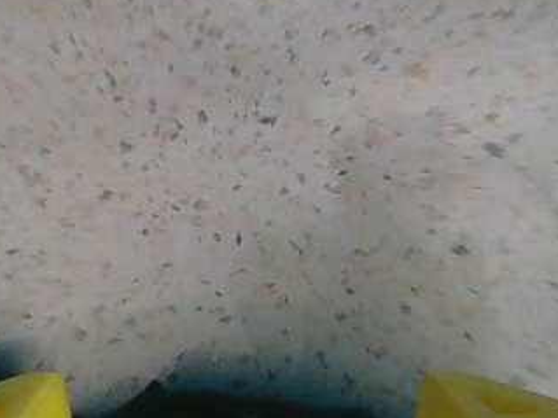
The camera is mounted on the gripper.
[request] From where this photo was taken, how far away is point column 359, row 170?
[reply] ~7.0 inches
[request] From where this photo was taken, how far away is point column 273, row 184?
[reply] ~7.2 inches
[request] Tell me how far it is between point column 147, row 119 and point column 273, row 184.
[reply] ~1.5 inches
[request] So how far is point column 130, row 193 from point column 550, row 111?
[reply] ~4.4 inches
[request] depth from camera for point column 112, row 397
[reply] ~7.6 inches
